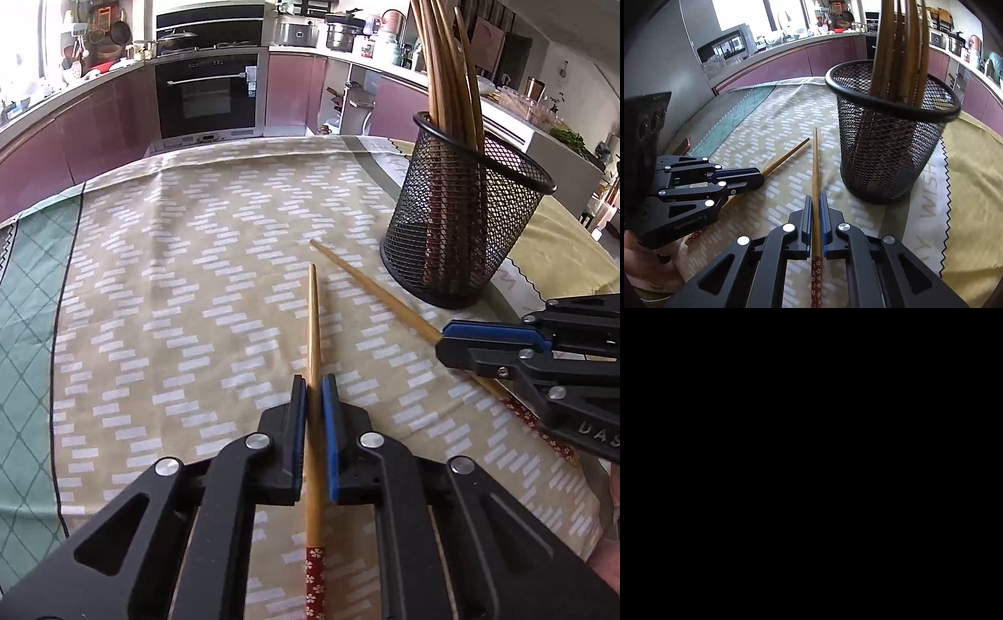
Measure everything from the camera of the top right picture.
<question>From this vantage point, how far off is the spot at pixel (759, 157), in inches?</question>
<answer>7.3</answer>
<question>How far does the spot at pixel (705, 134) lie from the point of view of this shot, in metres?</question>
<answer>0.271</answer>
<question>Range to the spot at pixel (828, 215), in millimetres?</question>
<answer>92</answer>
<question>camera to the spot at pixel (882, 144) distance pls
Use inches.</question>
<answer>2.7</answer>
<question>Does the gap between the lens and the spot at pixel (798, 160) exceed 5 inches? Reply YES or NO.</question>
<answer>YES</answer>
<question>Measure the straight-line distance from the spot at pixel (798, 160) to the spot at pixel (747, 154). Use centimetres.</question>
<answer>8.2</answer>
